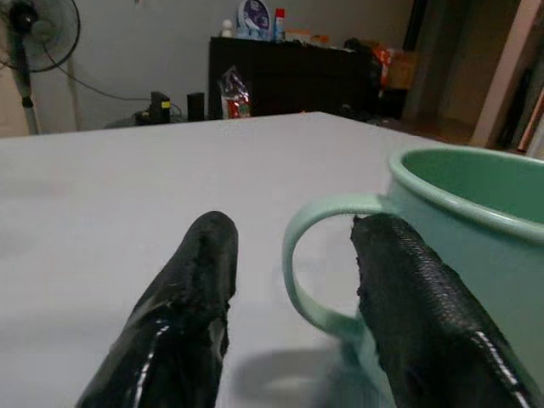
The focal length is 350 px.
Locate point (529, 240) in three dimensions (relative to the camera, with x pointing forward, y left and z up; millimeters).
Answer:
(82, -62, -9)

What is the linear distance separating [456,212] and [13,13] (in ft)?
5.607

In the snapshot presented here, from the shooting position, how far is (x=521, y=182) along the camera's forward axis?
0.493 feet

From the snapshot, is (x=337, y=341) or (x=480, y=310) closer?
(x=480, y=310)

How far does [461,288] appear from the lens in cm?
6.3

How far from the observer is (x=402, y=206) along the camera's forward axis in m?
0.116

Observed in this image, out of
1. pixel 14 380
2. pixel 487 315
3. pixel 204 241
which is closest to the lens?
pixel 487 315

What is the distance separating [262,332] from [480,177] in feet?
0.398

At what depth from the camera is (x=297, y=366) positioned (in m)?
0.138

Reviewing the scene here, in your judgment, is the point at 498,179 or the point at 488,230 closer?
the point at 488,230

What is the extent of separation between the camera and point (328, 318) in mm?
144

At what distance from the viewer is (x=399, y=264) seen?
0.074 m

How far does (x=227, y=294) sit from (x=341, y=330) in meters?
0.080

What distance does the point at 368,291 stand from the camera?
0.083 metres

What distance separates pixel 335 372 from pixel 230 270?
79mm

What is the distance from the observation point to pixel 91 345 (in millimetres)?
137

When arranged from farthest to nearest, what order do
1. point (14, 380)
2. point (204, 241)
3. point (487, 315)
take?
point (14, 380) → point (204, 241) → point (487, 315)

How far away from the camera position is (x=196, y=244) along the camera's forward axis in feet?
0.258

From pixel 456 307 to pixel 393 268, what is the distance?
0.056 ft

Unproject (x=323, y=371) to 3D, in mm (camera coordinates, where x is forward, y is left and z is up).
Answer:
(137, -21, -68)

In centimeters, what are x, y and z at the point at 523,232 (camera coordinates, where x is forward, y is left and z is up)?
(8.2, -6.0, -0.8)

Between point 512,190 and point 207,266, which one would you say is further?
point 512,190

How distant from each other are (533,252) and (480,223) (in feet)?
0.042
